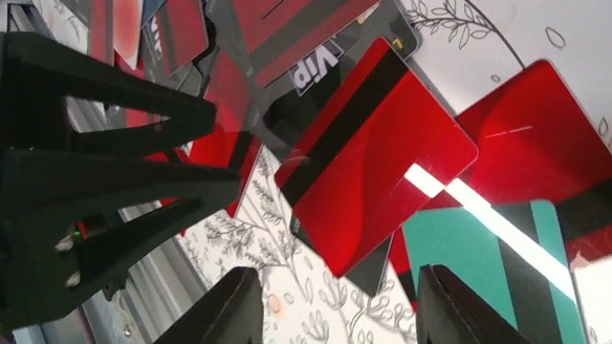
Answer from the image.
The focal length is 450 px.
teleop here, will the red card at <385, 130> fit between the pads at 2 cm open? no
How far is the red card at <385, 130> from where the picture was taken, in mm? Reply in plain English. The z-distance from the camera to the red card at <385, 130> is 160 mm.
